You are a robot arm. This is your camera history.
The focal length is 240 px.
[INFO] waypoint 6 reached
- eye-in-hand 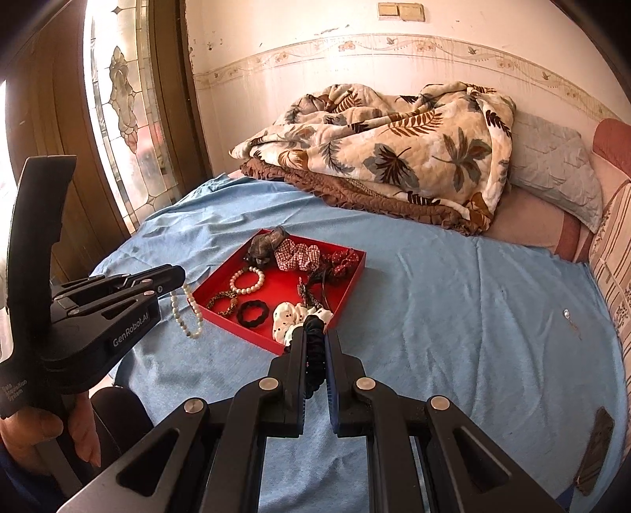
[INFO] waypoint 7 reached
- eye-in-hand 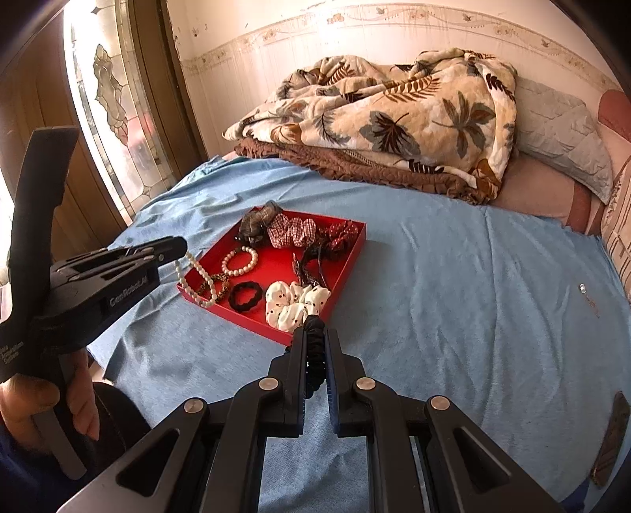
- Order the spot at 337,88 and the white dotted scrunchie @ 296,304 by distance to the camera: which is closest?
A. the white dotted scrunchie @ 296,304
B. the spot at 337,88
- A
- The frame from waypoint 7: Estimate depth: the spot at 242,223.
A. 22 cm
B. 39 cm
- B
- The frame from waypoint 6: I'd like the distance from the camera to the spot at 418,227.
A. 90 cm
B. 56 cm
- B
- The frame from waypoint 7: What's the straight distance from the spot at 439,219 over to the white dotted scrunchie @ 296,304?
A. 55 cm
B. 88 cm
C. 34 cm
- C
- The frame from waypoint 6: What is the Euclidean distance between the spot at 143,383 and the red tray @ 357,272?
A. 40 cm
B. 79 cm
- A
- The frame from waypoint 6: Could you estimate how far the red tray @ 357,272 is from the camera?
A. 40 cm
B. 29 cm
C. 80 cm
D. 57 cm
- A
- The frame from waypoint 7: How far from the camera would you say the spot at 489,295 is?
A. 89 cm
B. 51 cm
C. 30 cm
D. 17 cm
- C
